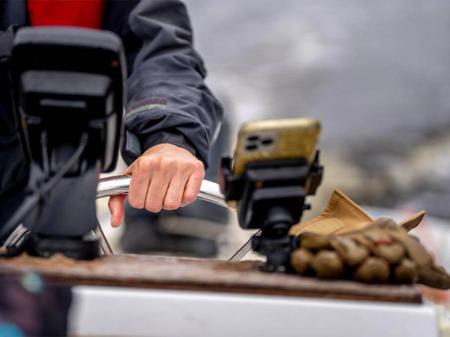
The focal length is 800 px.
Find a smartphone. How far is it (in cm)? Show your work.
Location: (276, 141)
Opposite edges: (234, 150), (319, 132)
Apparent span = sqrt((319 - 234)**2 + (150 - 132)**2) = 87 px
Physical span ~ 8.1 cm
Distance = focal length * physical span / apparent span = 800 * 8.1 / 87 = 74.5 cm
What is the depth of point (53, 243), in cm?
77.8
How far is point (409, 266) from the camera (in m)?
0.723
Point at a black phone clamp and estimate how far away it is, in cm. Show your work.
Location: (272, 202)
Opposite edges: (271, 161), (273, 271)
Apparent span = sqrt((273 - 271)**2 + (271 - 161)**2) = 110 px
Physical span ~ 10.7 cm
Distance = focal length * physical span / apparent span = 800 * 10.7 / 110 = 77.8 cm
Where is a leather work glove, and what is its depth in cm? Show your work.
Location: (345, 218)
Opposite edges: (291, 227), (424, 213)
Apparent span = sqrt((424 - 291)**2 + (227 - 213)**2) = 134 px
Physical span ~ 14.6 cm
Distance = focal length * physical span / apparent span = 800 * 14.6 / 134 = 87.2 cm
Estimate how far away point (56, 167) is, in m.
0.796
